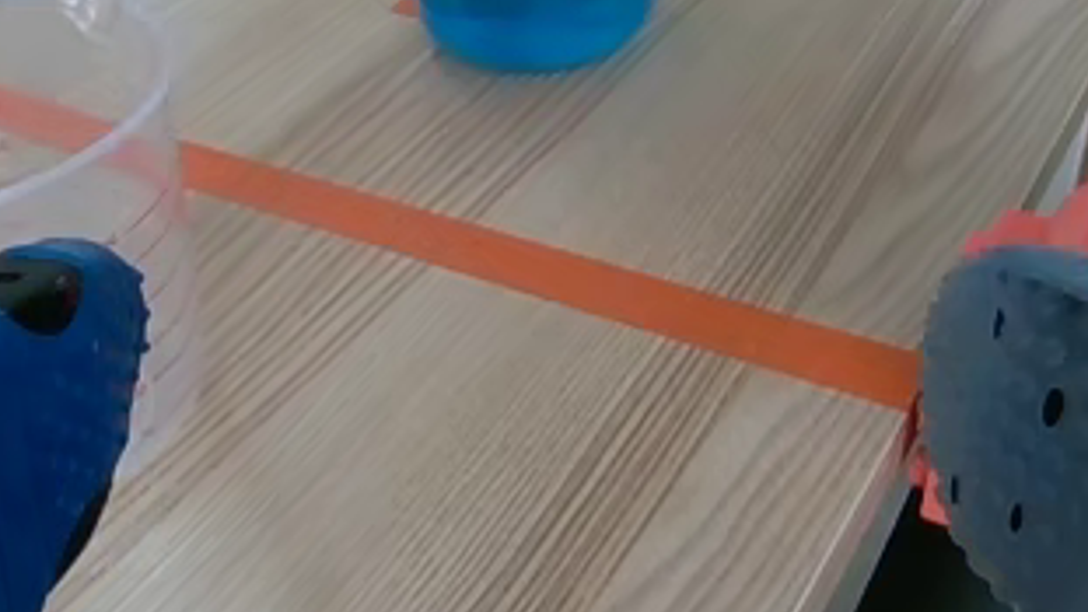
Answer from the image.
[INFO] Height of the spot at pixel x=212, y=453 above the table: 0.000 metres
